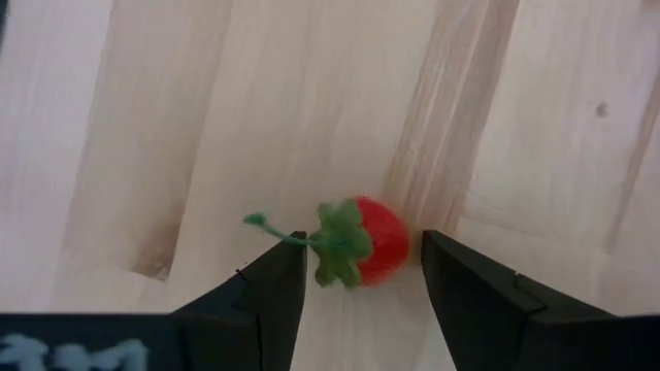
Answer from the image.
**Question:** How far is pixel 438,230 from pixel 24,297, in meters?
**Answer:** A string stretched from pixel 438,230 to pixel 24,297 would measure 0.160 meters.

**Question:** Estimate depth: pixel 24,297. Give it in meters.
**Answer:** Relative to the camera, pixel 24,297 sits at a depth of 0.130 meters.

**Question:** Compute the depth of pixel 259,63 in camera coordinates. Give it in meters.
**Answer:** The depth of pixel 259,63 is 0.115 meters.

**Question:** Tell me the distance between the camera and pixel 243,249. Give it in meters.
**Answer:** From where the picture was taken, pixel 243,249 is about 0.118 meters away.

**Question:** At what distance from the camera does pixel 438,230 appear, in meters?
**Answer:** Measured from the camera, pixel 438,230 is 0.109 meters away.

**Question:** For this image, determine the depth of pixel 175,161. Give it in meters.
**Answer:** Measured from the camera, pixel 175,161 is 0.120 meters away.

